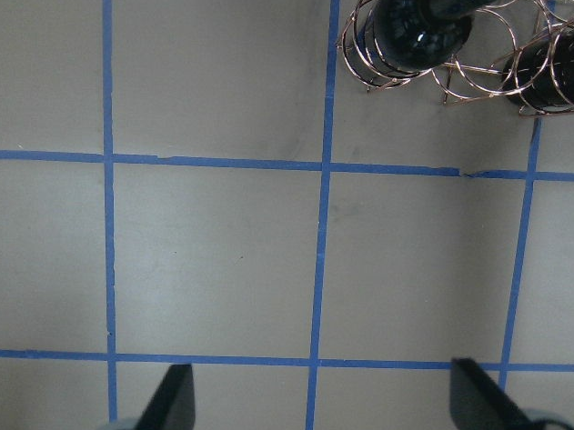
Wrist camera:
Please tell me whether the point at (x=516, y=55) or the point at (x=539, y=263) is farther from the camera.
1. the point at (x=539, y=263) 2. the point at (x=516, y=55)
1. the point at (x=539, y=263)
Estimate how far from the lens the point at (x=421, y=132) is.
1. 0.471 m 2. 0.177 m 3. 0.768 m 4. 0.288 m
1. 0.471 m
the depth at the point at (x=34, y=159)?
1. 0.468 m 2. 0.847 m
1. 0.468 m
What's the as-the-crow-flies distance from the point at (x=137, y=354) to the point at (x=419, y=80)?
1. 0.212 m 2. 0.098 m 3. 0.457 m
3. 0.457 m
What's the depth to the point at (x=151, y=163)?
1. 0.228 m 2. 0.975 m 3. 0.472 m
3. 0.472 m
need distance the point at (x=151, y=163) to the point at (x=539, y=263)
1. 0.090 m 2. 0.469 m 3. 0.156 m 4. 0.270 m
2. 0.469 m
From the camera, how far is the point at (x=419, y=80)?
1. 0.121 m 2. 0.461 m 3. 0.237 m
2. 0.461 m
